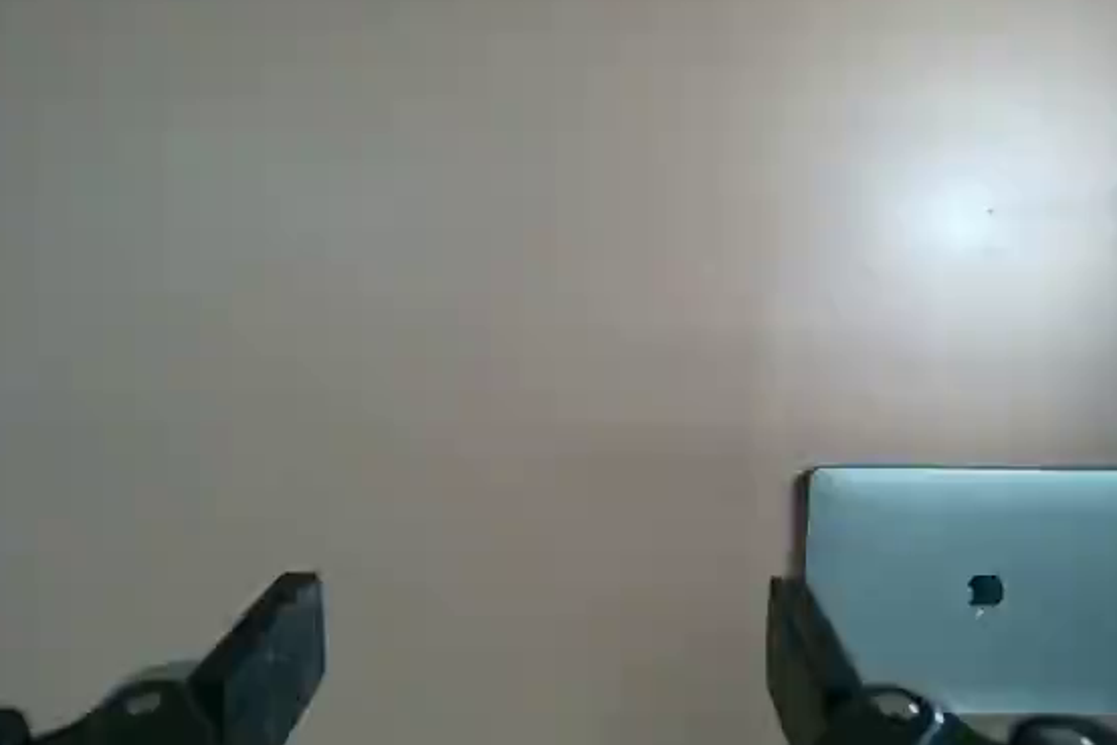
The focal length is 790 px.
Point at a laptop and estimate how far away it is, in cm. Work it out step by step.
Pixel: (980, 588)
Opposite edges: (983, 712), (986, 468)
Size in pixels = sqrt((986 - 983)^2 + (712 - 468)^2) = 244 px
Actual size ≈ 20.8 cm
Depth = focal length * actual size / size in pixels = 790 * 20.8 / 244 = 67.3 cm
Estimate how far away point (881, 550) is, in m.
0.636
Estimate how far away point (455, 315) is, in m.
0.621
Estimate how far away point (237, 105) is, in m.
0.602
